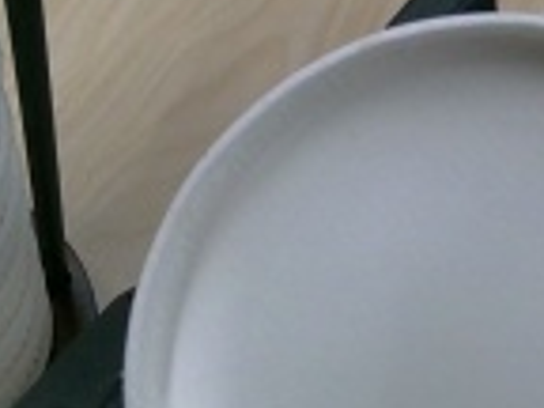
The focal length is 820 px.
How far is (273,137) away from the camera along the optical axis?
2.92 inches

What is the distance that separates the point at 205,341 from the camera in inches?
3.04

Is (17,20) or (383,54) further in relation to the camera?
(17,20)

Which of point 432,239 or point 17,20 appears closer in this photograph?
point 432,239

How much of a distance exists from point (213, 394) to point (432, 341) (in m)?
0.02

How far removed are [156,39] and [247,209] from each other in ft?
0.86

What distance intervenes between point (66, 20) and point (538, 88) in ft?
0.92

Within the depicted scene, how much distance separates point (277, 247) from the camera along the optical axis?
0.08m

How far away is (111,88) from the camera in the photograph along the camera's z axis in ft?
1.01

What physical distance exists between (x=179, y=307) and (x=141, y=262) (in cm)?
19.0

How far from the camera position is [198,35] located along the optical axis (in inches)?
13.17

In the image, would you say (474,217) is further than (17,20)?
No

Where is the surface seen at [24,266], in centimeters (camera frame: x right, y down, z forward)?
(-5.5, 1.5, 19.5)

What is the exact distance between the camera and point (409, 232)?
7.4 centimetres

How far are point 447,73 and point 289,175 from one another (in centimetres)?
1.7

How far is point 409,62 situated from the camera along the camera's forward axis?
0.07 m

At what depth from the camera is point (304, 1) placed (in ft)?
1.18

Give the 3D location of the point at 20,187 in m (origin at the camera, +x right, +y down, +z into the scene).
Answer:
(-0.053, -0.003, 0.188)

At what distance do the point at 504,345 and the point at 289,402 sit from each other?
0.068 feet

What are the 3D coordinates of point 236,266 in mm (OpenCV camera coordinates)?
(-3, 6, 77)

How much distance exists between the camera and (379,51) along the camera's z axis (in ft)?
0.23
